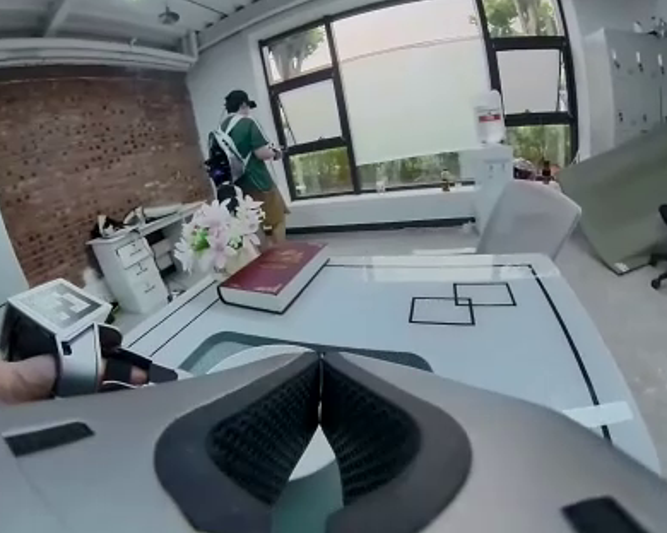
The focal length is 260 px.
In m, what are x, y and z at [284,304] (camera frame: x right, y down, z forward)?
(-0.089, 0.071, 0.469)

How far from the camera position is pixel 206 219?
0.53 m

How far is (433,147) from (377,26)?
1542 mm

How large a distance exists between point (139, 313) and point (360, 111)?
3.18m

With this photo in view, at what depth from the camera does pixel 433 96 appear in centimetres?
233.5

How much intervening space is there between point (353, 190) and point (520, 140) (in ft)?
6.78

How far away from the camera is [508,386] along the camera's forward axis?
0.835 ft

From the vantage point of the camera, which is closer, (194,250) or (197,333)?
(197,333)

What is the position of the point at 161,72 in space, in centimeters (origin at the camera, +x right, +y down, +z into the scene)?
(-225.9, -247.1, 238.9)

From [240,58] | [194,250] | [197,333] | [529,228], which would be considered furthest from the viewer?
[240,58]

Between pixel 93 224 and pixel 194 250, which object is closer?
pixel 194 250

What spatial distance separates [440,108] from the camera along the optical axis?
237.4 centimetres

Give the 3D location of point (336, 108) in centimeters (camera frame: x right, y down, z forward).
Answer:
(4.0, -188.0, 271.9)

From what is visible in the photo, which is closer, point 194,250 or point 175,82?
point 194,250

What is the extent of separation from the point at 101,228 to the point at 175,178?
129.1cm

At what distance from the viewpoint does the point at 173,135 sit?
2763 mm

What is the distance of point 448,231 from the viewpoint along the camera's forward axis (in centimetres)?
264.4

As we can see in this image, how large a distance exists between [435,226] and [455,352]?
2671 millimetres

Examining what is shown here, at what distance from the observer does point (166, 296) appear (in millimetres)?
2290

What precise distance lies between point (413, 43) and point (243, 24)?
6.509ft

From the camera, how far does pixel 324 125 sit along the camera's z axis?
2866mm

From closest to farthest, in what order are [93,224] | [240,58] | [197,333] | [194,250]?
[197,333] < [194,250] < [93,224] < [240,58]

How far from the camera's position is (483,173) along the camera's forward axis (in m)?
2.06
